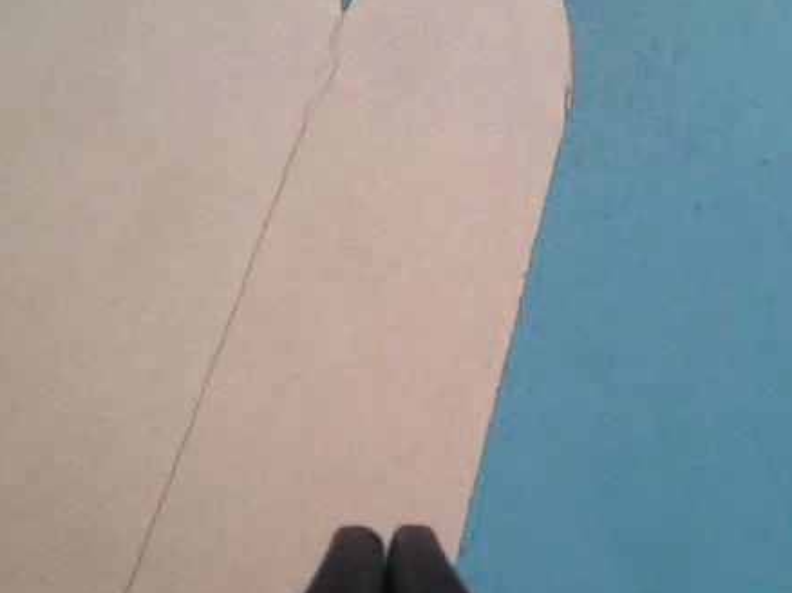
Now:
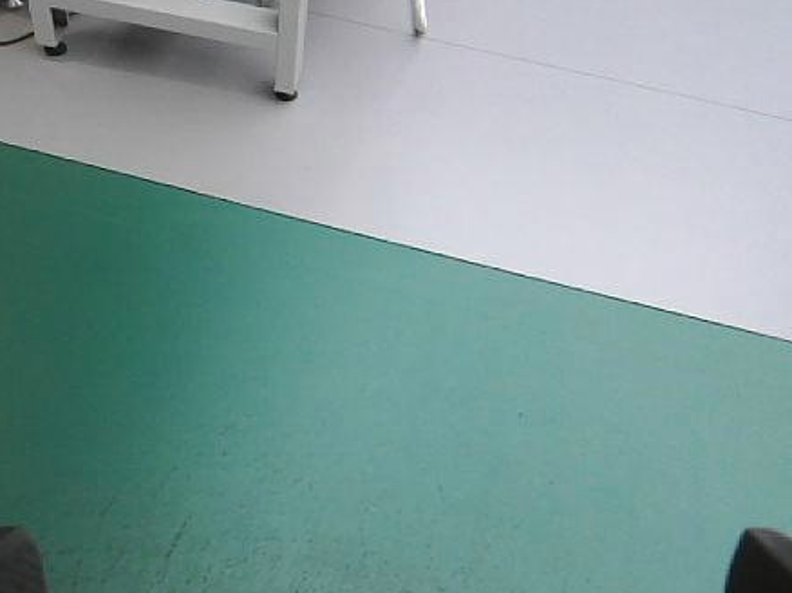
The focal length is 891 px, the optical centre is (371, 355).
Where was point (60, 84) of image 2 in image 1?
out of view
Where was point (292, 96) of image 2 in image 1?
out of view
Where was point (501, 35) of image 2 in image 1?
out of view
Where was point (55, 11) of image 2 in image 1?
out of view
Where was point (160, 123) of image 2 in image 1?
out of view
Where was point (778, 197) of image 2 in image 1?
out of view
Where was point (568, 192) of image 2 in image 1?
out of view
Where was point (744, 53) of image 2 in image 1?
out of view
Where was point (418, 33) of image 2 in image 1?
out of view
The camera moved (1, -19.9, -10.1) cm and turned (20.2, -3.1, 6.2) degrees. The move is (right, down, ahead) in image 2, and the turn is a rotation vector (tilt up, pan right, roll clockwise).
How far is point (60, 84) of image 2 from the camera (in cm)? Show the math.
Match in image 1: out of view, so can't triangulate
Depth ≈ 202.2 cm
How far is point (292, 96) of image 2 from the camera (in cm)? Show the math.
Match in image 1: out of view, so can't triangulate
Depth ≈ 211.1 cm
